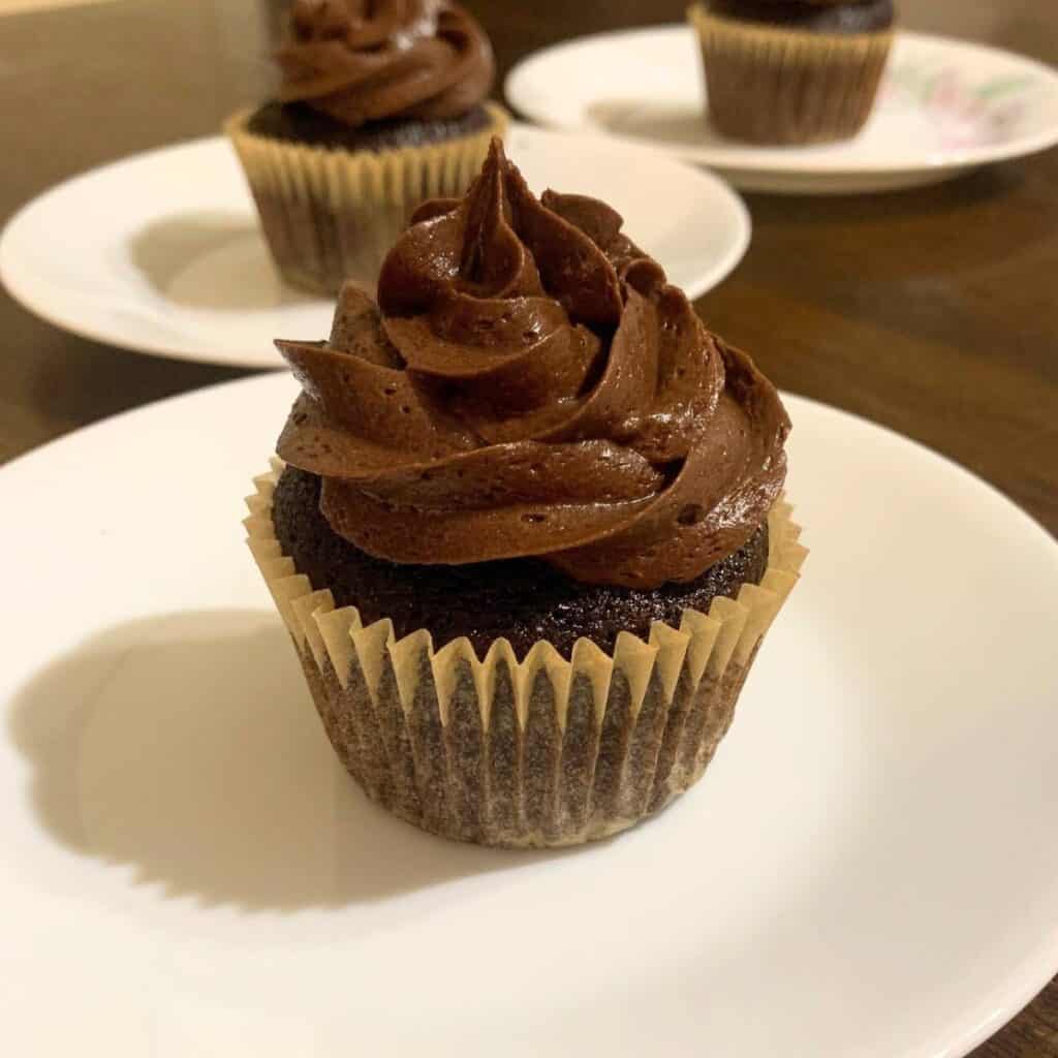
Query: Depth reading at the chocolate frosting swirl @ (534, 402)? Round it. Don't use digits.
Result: twenty-one centimetres
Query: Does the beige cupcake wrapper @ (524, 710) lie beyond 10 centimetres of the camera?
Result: yep
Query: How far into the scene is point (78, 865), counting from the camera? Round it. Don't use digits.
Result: twenty-two centimetres
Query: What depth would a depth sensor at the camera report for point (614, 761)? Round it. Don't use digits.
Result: twenty-three centimetres
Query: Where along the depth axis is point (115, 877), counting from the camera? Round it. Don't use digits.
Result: twenty-two centimetres
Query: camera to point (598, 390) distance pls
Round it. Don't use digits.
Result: twenty-one centimetres
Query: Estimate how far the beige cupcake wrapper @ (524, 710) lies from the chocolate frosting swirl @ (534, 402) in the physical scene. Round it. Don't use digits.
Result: four centimetres
